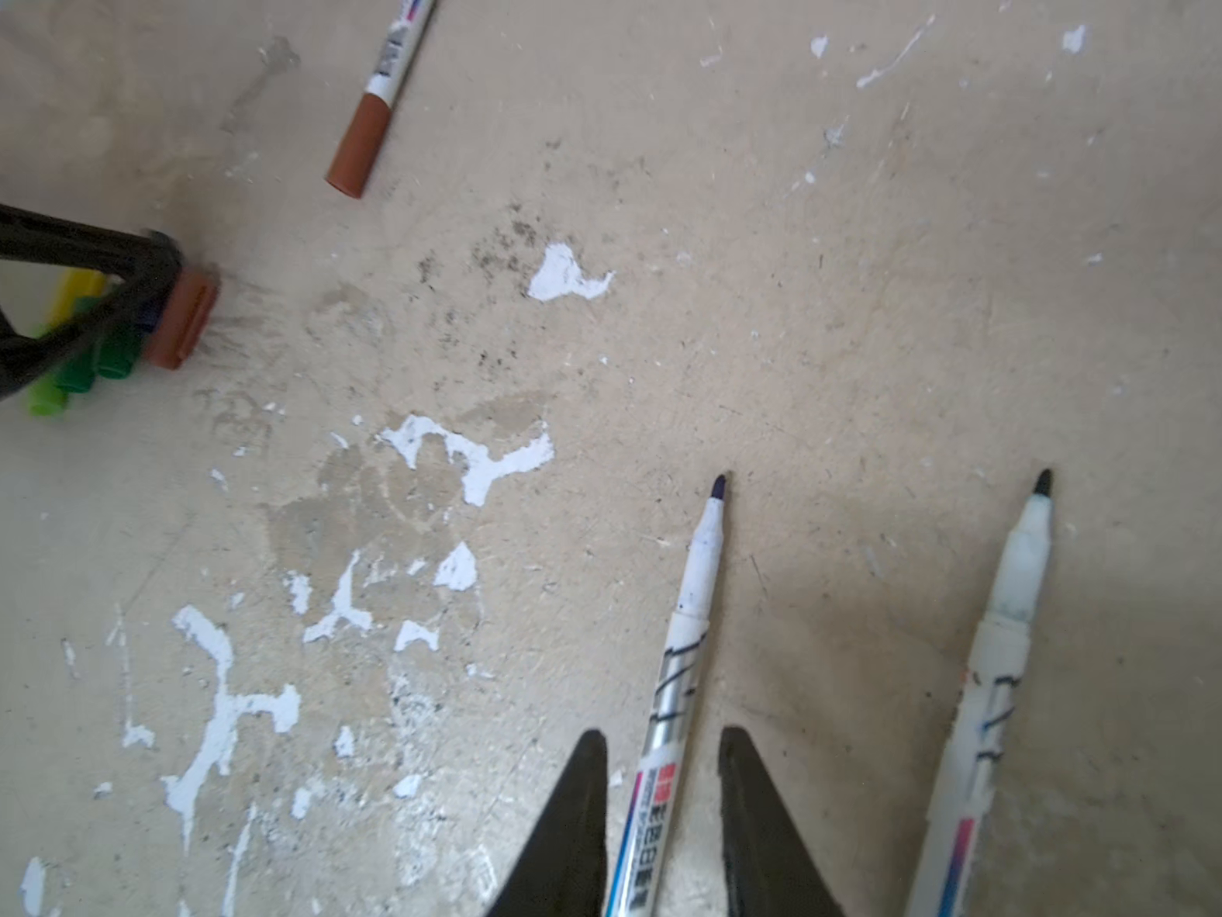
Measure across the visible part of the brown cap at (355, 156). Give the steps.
Actual span ≈ 4.1 cm
Edge pixels: (341, 191), (380, 99)
Span in pixels = √((380 − 341)² + (191 − 99)²) = 100 px
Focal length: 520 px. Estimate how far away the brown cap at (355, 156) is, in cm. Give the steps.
Depth = focal length × actual span ÷ span in pixels = 520 × 4.1 ÷ 100 = 21.3 cm
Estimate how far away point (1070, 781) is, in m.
0.11
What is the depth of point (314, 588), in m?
0.18
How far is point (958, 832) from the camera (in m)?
0.11
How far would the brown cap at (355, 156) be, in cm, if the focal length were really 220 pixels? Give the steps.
Depth = focal length × actual span ÷ span in pixels = 220 × 4.1 ÷ 100 = 9.0 cm
